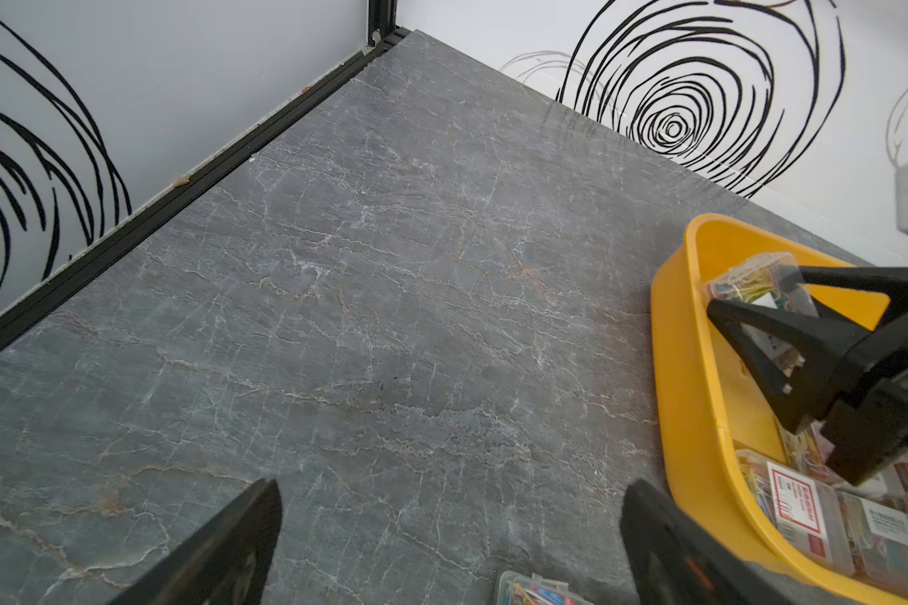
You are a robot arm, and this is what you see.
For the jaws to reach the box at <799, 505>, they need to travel 232 millimetres right, 141 millimetres down and 89 millimetres forward.
